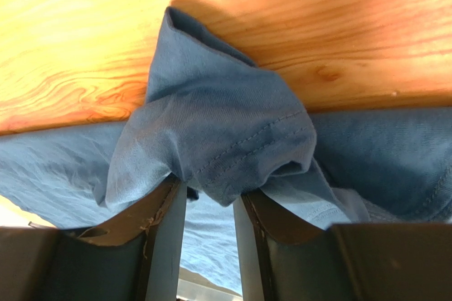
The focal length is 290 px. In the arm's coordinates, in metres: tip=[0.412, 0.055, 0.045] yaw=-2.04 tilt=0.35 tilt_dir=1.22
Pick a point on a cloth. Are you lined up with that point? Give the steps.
Cloth: pixel (403, 165)
Where the gripper would land: (222, 138)
Gap right in the picture ≈ 0.082 m
Gap up in the picture ≈ 0.025 m (measured parallel to the ground, though from here the point appears below the landing spot)
Picture right, in the arm's axes = (cos(yaw), sin(yaw)) = (cos(-2.04), sin(-2.04)) = (-0.452, -0.892)
Picture up, in the arm's axes = (-sin(yaw), cos(yaw)) = (0.892, -0.452)
Move = gap right × picture right + gap up × picture up = 0.082 × (-0.452, -0.892) + 0.025 × (0.892, -0.452) = (-0.015, -0.084) m
Target = tip + move = (0.412, 0.055) + (-0.015, -0.084) = (0.397, -0.029) m
Length of the move = √((-0.015)² + (-0.084)²) = 0.085 m
Lined up (within 0.02 m)? 0.085 ≥ 0.02, so no
